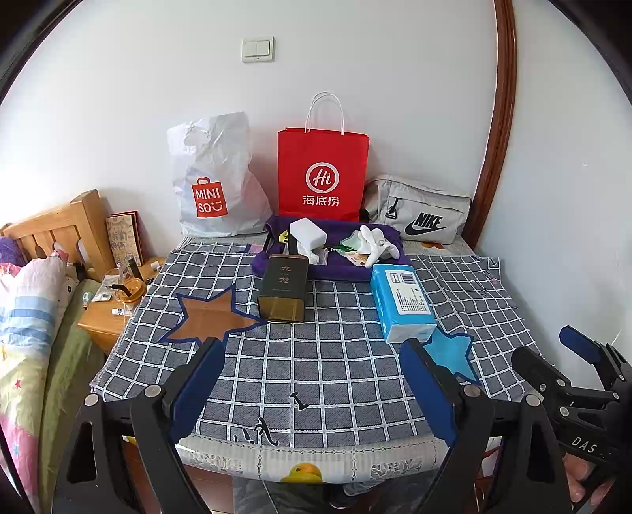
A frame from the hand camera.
### In three-dimensional space, how far apart are the purple tray seen at (336, 269) and the point at (503, 291)? [mm] Answer in JSON.
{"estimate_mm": 485}

### So how far is the point at (394, 85) from the point at (502, 259)? [mm] Answer in JSON.
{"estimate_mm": 662}

### Would you say the purple tray seen at (336, 269) sits under 600 mm away from the camera? Answer in JSON.
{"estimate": true}

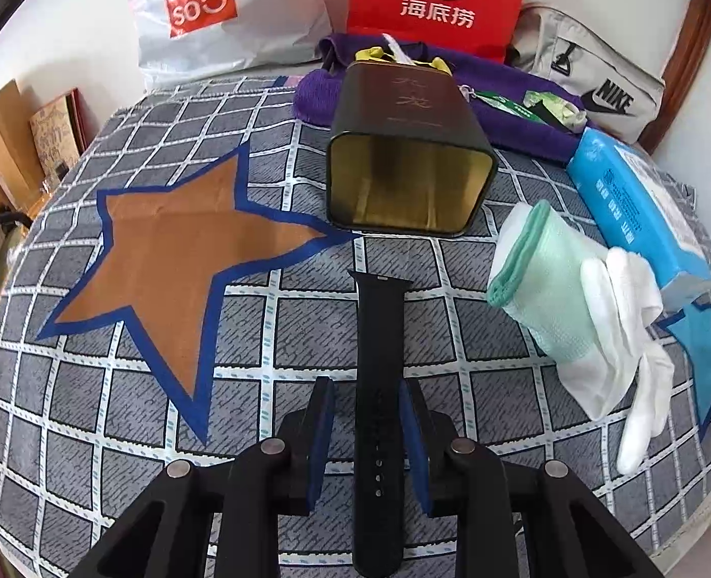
### In three-dimensional space, how far apart are the black watch strap seen at (379, 412) and the dark tin seen at (412, 157)? [mm] Answer in JSON.
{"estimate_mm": 110}

### So how far is the green cuff seen at (590, 321) from the orange star seen at (167, 255)? [mm] Answer in JSON.
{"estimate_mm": 216}

### Would you say the black watch strap seen at (379, 412) sits under 170 mm away from the camera? Answer in JSON.
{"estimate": true}

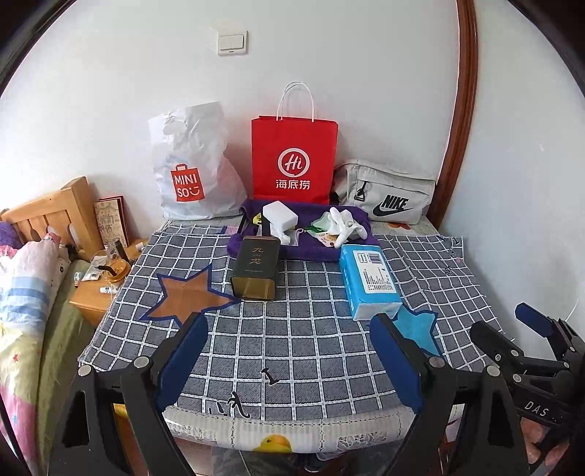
### In three-dimensional space, how far apart are the dark green tin box seen at (256, 267) and the white block seen at (280, 216)? [mm] Answer in JSON.
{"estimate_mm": 185}

### So how far is the red paper bag seen at (294, 161) from the brown star seen at (187, 295)? [mm] Answer in JSON.
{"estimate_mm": 425}

### Would you say the grey Nike pouch seen at (388, 198) sits under 1100 mm away from the camera? Answer in JSON.
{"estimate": true}

